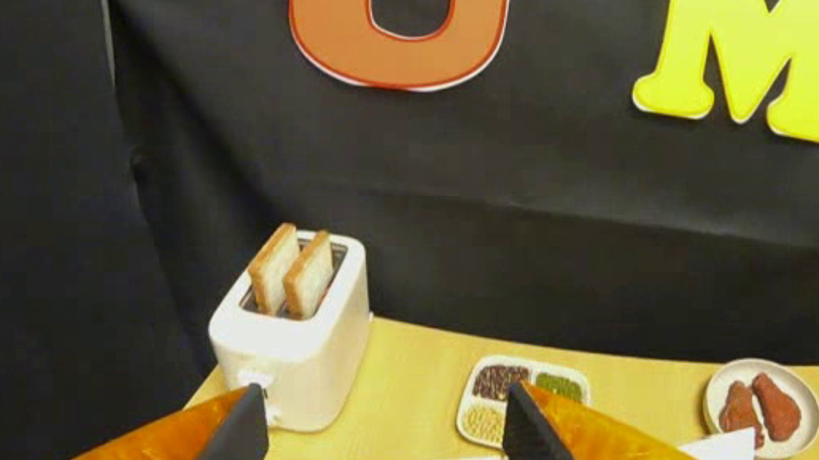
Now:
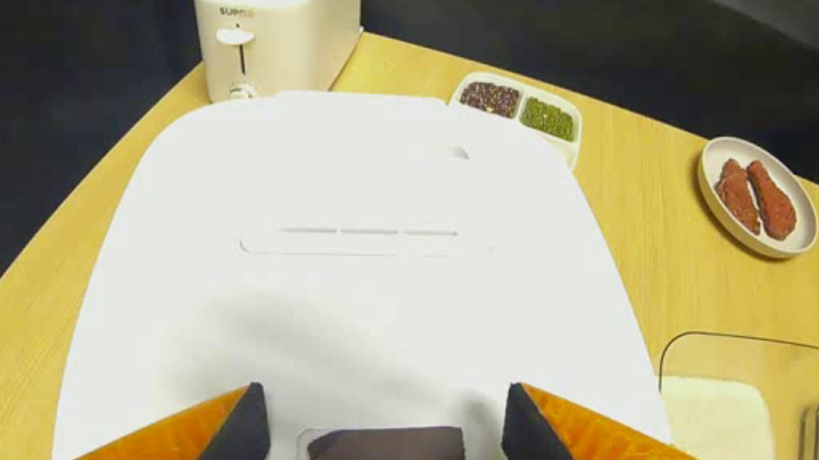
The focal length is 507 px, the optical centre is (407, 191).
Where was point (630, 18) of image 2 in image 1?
[631, 263]
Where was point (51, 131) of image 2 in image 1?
[77, 389]
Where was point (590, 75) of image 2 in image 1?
[595, 327]
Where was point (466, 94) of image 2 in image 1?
[478, 384]
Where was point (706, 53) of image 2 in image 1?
[709, 278]
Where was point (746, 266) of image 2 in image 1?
out of view
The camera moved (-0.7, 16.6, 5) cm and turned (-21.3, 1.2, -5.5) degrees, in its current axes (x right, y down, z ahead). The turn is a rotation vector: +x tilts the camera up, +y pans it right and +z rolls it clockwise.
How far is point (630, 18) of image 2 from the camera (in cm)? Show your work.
Match in image 1: (631, 263)
Lens distortion: too large to triangulate
Depth by eye ~ 61.4 cm
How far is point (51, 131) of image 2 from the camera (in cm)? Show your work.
Match in image 1: (77, 389)
Lens distortion: too large to triangulate
Depth by eye ~ 65.7 cm
